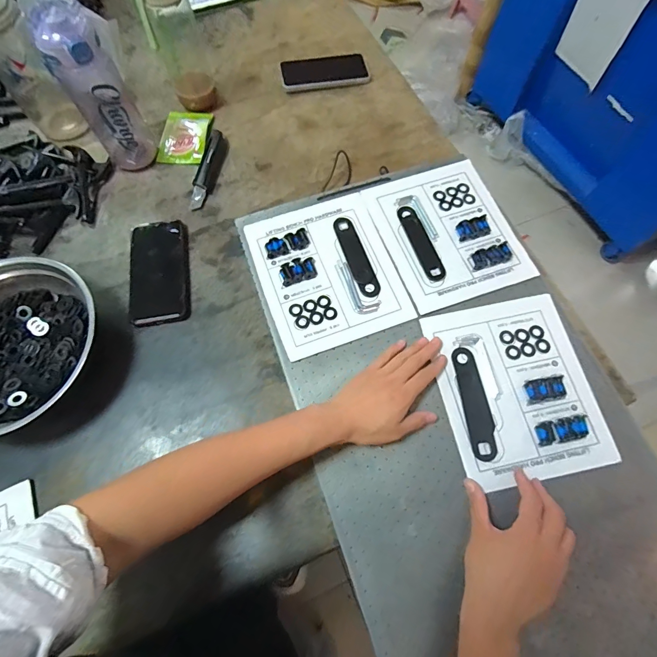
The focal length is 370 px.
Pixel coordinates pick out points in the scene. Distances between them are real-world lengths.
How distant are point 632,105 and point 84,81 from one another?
1438 millimetres

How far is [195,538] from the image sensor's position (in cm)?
41.6

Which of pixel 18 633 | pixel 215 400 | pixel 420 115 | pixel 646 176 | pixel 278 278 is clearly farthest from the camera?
pixel 646 176

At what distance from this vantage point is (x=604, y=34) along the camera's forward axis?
43.29 inches

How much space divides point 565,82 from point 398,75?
3.195 feet

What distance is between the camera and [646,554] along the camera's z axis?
0.418 meters

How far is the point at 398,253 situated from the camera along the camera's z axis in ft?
1.799

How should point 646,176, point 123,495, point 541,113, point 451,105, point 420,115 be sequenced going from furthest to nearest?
point 451,105, point 541,113, point 646,176, point 420,115, point 123,495

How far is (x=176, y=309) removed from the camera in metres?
0.524

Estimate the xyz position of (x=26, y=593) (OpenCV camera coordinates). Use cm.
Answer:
(-18.8, 16.6, 23.3)

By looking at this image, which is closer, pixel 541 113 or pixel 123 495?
pixel 123 495

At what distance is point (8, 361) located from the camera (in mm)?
483

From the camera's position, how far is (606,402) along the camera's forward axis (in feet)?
1.559

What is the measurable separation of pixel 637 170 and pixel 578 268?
37.0 centimetres

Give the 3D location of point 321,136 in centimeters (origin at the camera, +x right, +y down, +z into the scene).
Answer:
(-1.3, -33.5, 65.1)

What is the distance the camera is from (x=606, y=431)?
454 millimetres

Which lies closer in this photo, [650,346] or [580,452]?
[580,452]

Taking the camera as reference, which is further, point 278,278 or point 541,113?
point 541,113

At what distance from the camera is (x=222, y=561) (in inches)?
16.21

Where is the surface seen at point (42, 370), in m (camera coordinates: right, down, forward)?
(-0.370, 0.054, 0.483)

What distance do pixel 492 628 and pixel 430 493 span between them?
12.8 centimetres

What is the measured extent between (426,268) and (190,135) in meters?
0.462

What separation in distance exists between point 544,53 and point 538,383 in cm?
141.9
